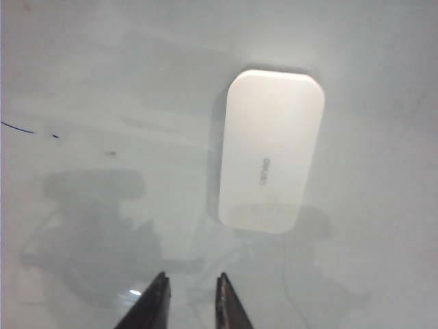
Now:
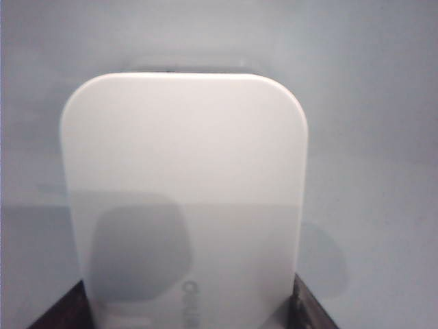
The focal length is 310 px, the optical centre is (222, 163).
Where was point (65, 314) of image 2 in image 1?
on the gripper
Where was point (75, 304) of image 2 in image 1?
on the gripper
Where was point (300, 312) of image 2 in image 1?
on the gripper
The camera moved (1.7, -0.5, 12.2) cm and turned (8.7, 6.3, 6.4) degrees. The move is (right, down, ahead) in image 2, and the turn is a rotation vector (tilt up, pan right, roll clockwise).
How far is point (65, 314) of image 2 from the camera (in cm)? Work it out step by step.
Match in image 1: it moves with the camera, so can't triangulate
Depth by eye ~ 7.9 cm
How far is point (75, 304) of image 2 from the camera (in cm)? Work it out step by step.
Match in image 1: it moves with the camera, so can't triangulate
Depth by eye ~ 8.4 cm
